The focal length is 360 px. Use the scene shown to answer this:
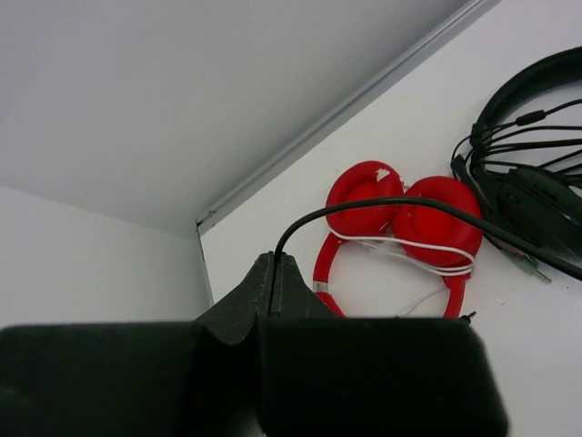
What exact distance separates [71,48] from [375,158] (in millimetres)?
362

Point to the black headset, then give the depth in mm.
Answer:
[536,191], 272 mm

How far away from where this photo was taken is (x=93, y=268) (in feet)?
1.739

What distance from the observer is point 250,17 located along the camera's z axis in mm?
403

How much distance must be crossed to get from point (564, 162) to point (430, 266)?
0.502 feet

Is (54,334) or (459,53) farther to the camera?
(459,53)

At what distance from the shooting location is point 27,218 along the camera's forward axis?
0.493m

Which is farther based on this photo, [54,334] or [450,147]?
[450,147]

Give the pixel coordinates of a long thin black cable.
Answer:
(382, 201)

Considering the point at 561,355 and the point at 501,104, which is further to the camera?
the point at 501,104

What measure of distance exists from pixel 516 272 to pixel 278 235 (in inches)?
11.54

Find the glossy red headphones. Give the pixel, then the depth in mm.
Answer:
(359, 187), 398 mm

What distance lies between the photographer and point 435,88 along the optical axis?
0.428 metres

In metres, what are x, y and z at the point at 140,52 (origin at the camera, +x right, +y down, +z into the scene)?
(-0.173, -0.187, 0.398)

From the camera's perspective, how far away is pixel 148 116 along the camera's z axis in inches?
18.36

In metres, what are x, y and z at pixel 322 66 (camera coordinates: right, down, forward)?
(0.038, -0.206, 0.481)

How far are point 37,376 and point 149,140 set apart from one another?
0.515 metres

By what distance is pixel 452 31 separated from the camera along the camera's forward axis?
44.5 cm

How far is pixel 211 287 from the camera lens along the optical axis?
561 millimetres

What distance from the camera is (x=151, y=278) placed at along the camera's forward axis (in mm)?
603
